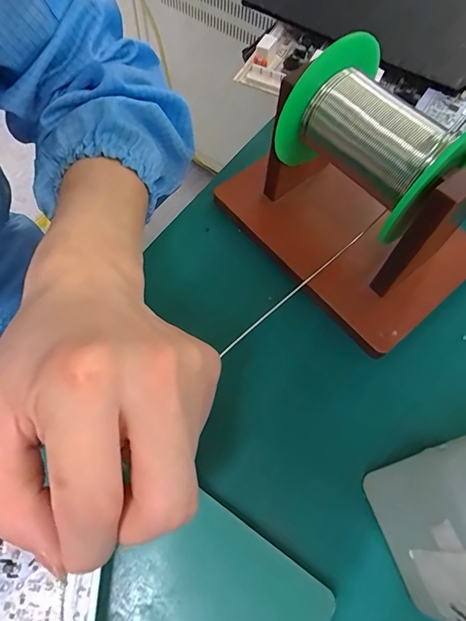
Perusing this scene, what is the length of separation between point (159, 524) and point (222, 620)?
0.228ft

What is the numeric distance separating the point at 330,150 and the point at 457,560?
0.556 ft

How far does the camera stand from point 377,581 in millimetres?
180

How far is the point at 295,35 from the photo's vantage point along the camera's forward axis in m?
0.32

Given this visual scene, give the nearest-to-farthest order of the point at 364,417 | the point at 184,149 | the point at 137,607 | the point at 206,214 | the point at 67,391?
the point at 67,391, the point at 137,607, the point at 364,417, the point at 206,214, the point at 184,149

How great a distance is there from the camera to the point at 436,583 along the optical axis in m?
0.15

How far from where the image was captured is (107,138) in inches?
9.32

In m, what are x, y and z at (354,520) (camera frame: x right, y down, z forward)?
(0.054, 0.092, 0.192)

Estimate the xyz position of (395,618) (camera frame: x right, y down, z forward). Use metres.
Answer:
(0.064, 0.121, 0.175)

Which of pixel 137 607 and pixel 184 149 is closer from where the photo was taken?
pixel 137 607

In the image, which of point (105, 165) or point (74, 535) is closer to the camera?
point (74, 535)

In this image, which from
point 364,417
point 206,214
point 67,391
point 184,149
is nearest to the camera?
point 67,391

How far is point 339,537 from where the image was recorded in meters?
0.19

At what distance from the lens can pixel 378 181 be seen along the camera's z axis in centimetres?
18.9

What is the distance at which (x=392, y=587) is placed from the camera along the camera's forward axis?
0.585 feet

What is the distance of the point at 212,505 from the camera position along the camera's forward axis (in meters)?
0.19

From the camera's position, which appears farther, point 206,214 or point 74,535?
point 206,214

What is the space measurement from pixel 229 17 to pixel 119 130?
671 millimetres

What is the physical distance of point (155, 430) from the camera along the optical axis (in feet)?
0.44

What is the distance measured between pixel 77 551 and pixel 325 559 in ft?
0.35

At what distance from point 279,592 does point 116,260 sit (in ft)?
0.52

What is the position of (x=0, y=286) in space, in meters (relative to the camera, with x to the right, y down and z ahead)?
(-0.207, -0.023, 0.359)
